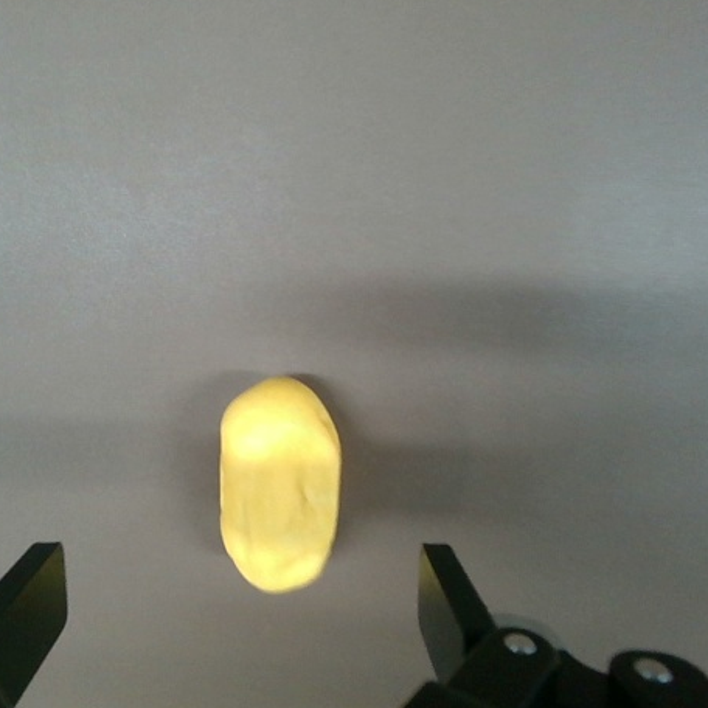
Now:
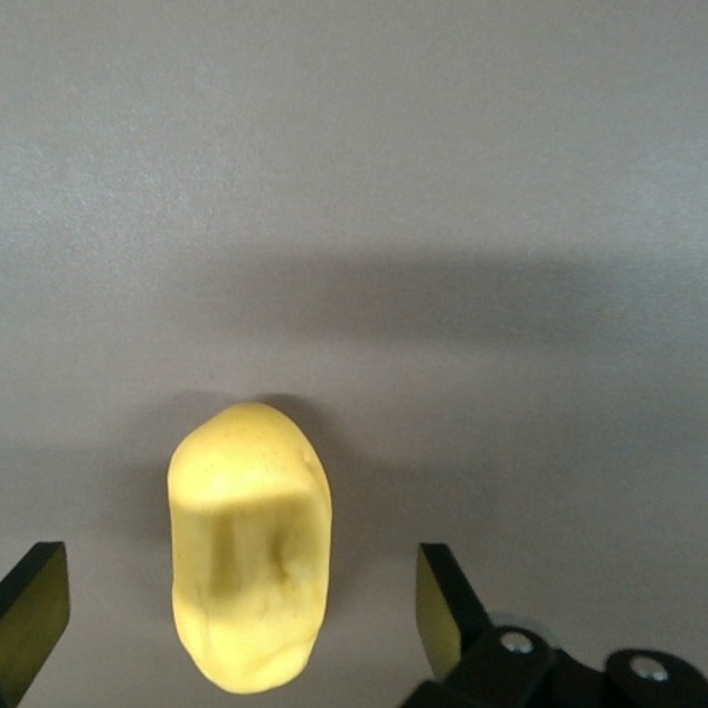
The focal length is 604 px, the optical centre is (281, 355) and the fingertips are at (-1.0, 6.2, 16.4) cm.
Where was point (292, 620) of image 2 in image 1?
[310, 533]
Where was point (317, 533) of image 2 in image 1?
[333, 471]
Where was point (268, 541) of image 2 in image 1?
[293, 477]
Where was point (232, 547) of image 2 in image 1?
[267, 479]
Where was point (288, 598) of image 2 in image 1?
[307, 516]
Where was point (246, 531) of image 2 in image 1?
[280, 466]
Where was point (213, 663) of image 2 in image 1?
[252, 565]
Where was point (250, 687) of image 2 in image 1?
[279, 584]
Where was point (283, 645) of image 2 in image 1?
[304, 551]
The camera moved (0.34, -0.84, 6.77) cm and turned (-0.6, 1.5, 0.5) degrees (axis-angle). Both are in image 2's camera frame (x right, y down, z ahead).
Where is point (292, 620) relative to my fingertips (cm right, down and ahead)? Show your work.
Match in image 1: (310, 533)
Lens distortion: small
Without the rotation = (310, 533) rotated by (0.6, -1.5, -0.5) degrees = (296, 526)
Disparity in y = 526 - 620 = -94 px
Pixels from centre = 526 - 355 = 171 px
Depth = (focal length * move down - pixels from centre * move ahead) / disparity = (604 * (-0.84) - 171 * 6.77) / (-94) = (-507.36 - 1157.67) / (-94) = -1665.03 / (-94) = 17.7 cm
Right of the camera = (x - centre x) * depth / focal length = (292 - 281) * 17.7 / 604 = 0.3 cm
Down from the camera = (y - centre y) * depth / focal length = (620 - 355) * 17.7 / 604 = 7.8 cm
From the fingertips = (right, down, depth) - fingertips = (0.3, 7.8, 17.7) - (-1.0, 6.2, 16.4) = (1.3, 1.6, 1.3) cm
Between the fingers? maybe
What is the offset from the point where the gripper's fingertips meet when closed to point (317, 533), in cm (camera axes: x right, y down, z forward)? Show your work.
Match in image 1: (333, 471)
Lens distortion: small
Without the rotation = (333, 471) rotated by (0.6, -1.5, -0.5) degrees = (318, 464)
Disparity in y = 464 - 533 = -69 px
Pixels from centre = 464 - 355 = 109 px
Depth = (focal length * move down - pixels from centre * move ahead) / disparity = (604 * (-0.84) - 109 * 6.77) / (-69) = (-507.36 - 737.93) / (-69) = -1245.29 / (-69) = 18.0 cm
Right of the camera = (x - centre x) * depth / focal length = (317 - 281) * 18.0 / 604 = 1.1 cm
Down from the camera = (y - centre y) * depth / focal length = (533 - 355) * 18.0 / 604 = 5.3 cm
From the fingertips = (right, down, depth) - fingertips = (1.1, 5.3, 18.0) - (-1.0, 6.2, 16.4) = (2.1, -0.9, 1.6) cm
Between the fingers? no
